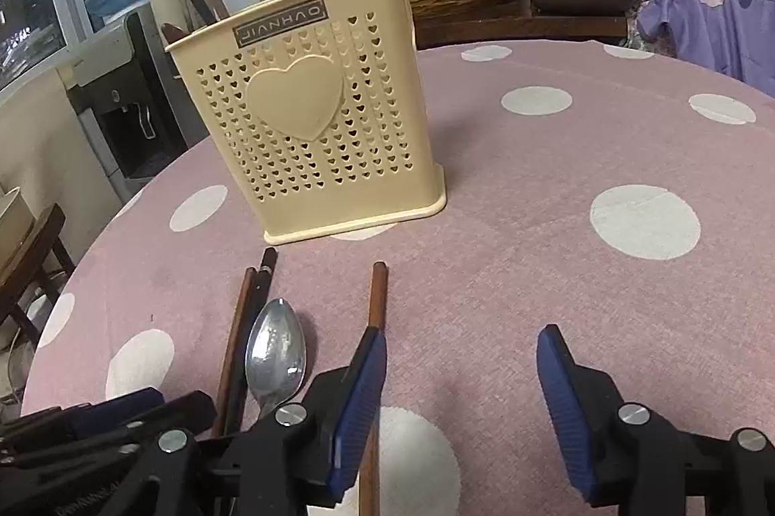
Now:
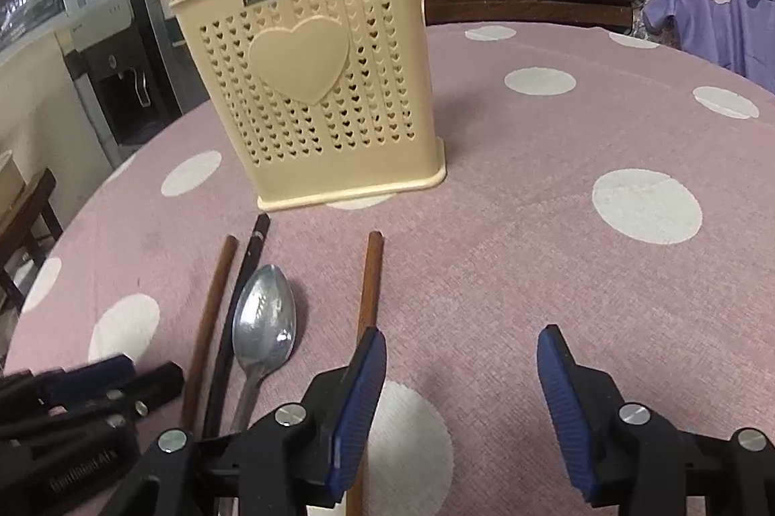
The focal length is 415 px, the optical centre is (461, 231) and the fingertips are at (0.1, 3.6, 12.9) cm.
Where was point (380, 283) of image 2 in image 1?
[386, 313]
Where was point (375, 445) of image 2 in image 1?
[384, 466]
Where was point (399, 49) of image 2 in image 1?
[392, 83]
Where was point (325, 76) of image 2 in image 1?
[322, 112]
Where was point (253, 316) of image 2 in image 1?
[265, 349]
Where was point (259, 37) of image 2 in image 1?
[255, 78]
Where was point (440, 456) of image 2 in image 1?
[447, 478]
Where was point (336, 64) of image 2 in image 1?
[331, 101]
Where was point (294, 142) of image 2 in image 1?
[296, 177]
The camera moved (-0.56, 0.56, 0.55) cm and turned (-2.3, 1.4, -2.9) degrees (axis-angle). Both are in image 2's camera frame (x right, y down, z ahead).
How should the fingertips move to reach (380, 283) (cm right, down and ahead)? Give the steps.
In image 1: (386, 313)
Lens distortion: small
Without the rotation = (386, 313) rotated by (2.3, -1.4, 2.9) degrees = (372, 292)
Parallax in y = 292 - 283 = 9 px, too small to triangulate
Depth by eye ~ 20.4 cm
Right of the camera = (x - centre x) * depth / focal length = (380 - 461) * 20.4 / 415 = -4.0 cm
Down from the camera = (y - centre y) * depth / focal length = (283 - 231) * 20.4 / 415 = 2.6 cm
From the fingertips = (right, down, depth) - fingertips = (-4.0, 2.6, 20.4) - (0.1, 3.6, 12.9) = (-4.1, -1.0, 7.5) cm
Is that point where the fingertips would close? no
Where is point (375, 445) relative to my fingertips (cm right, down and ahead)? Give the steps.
In image 1: (384, 466)
Lens distortion: too large to triangulate
Depth by eye ~ 14.2 cm
Right of the camera ~ -3.3 cm
Down from the camera ~ 8.3 cm
From the fingertips = (right, down, depth) - fingertips = (-3.3, 8.3, 14.2) - (0.1, 3.6, 12.9) = (-3.4, 4.7, 1.3) cm
Is that point where the fingertips would close? no
